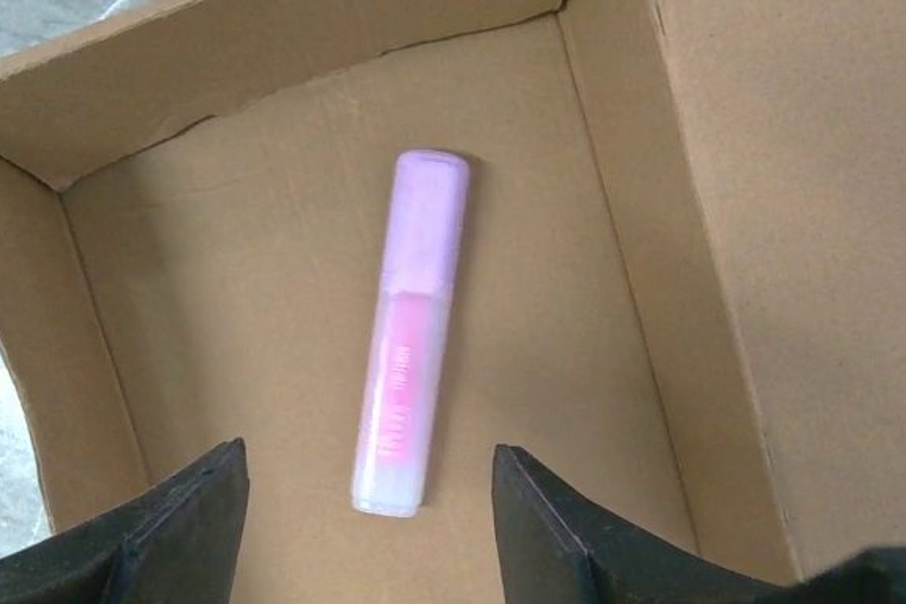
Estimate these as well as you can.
So if I just push forward from here, do I pass within 50mm of the box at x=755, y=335? Write 1 for yes and 0 for no.

0

Figure out the distance from the fingertips to the purple marker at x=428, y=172. (Unit: mm) A rough figure will do. Number only.

104

Along the approach direction, how far must the gripper still advance to reach the box in mm? A rough figure will do. Number only.

38

